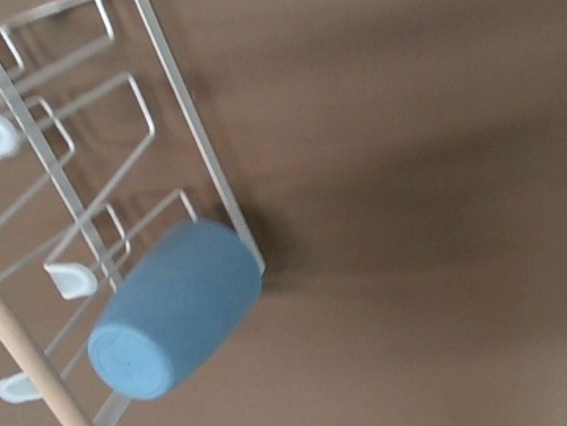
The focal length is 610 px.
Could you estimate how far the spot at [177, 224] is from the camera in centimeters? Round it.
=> 47cm
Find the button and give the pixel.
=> I can't find the button in this picture.
